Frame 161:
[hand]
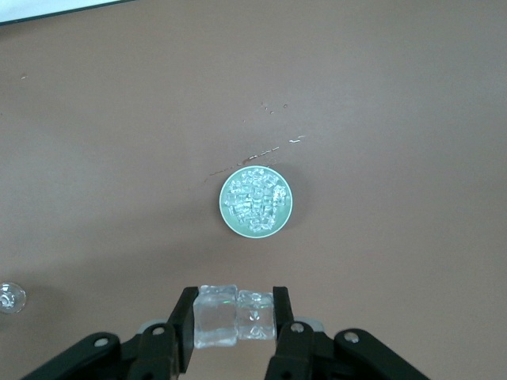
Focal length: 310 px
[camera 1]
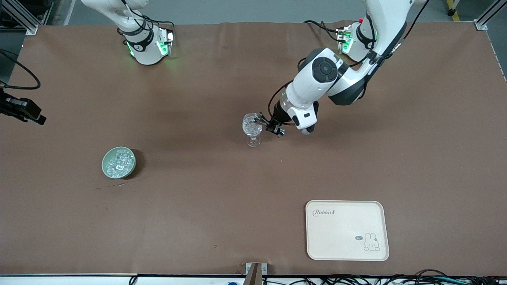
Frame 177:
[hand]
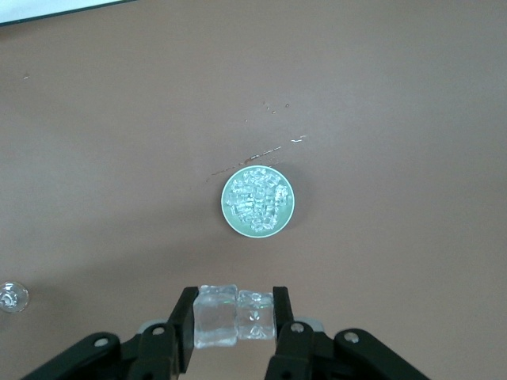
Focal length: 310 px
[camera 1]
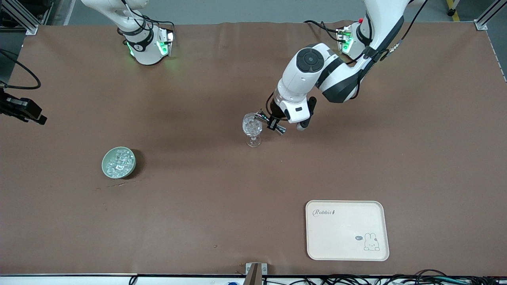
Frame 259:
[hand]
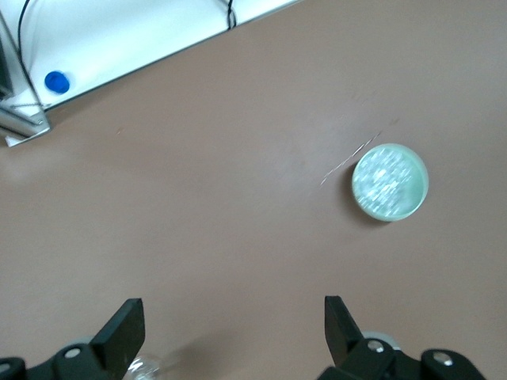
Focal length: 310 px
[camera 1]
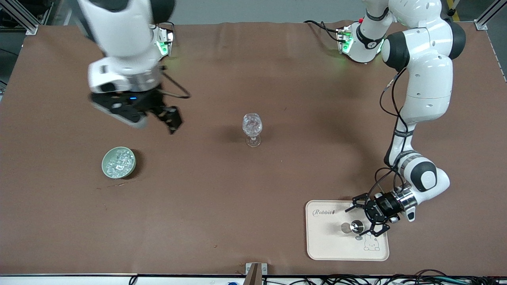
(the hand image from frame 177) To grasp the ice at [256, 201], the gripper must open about 4.0in.
